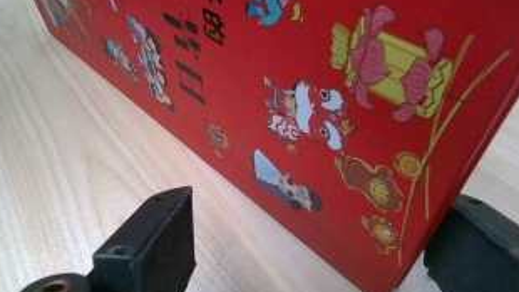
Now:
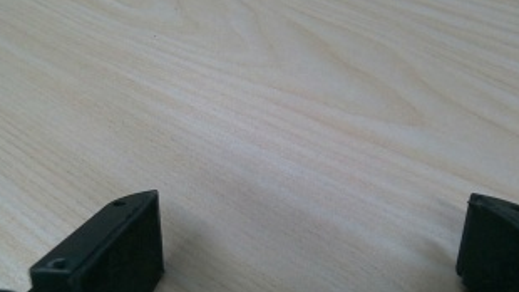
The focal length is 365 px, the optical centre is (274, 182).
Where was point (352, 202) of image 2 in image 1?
out of view
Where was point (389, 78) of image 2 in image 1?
out of view
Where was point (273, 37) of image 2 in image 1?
out of view
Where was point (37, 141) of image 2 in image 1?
hidden
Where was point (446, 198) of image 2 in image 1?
out of view
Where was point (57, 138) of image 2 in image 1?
hidden
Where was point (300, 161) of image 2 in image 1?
out of view
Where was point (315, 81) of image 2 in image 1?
out of view
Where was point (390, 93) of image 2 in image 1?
out of view
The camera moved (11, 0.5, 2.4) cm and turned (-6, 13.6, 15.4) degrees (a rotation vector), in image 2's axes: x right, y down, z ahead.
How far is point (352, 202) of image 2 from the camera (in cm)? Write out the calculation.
Same point in image 1: out of view, so can't triangulate
Depth by eye ≈ 11.0 cm
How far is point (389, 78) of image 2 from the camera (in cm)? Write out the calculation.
Same point in image 1: out of view, so can't triangulate
Depth by eye ≈ 13.5 cm
